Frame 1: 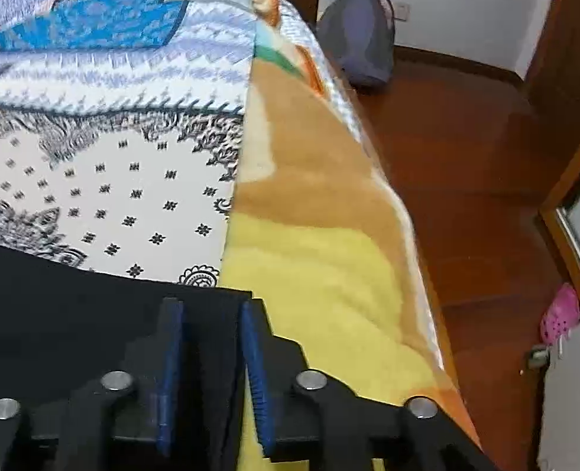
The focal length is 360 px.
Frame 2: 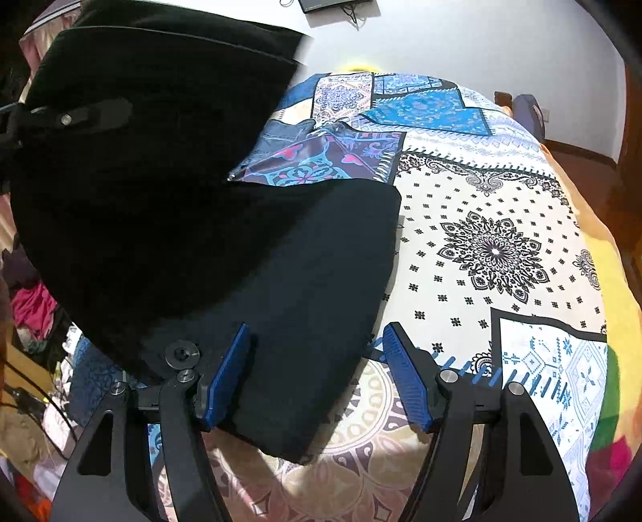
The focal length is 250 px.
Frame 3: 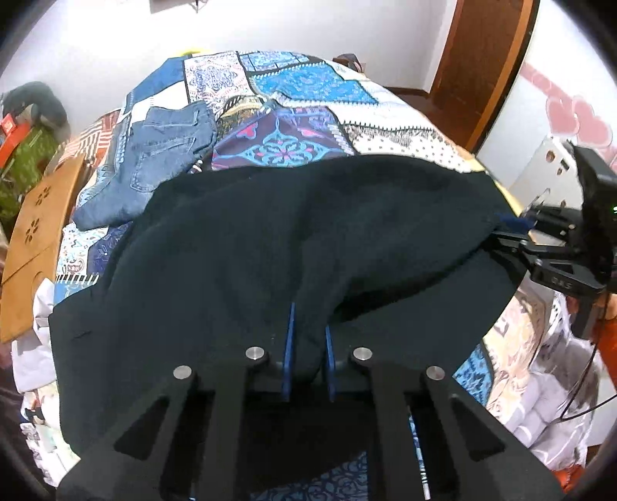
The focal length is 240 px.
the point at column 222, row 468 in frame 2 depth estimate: 0.07m
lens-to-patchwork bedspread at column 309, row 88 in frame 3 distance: 0.43m
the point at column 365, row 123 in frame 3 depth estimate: 0.36m
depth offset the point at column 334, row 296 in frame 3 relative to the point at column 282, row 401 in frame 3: 0.06m
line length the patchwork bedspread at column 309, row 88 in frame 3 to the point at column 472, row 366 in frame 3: 0.55m
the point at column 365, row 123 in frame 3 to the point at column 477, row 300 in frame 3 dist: 0.34m
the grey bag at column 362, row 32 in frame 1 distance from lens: 1.17m
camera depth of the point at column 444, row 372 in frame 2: 0.07m
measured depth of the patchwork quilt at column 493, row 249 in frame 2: 0.17m
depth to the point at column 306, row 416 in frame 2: 0.08m
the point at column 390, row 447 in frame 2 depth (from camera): 0.08m
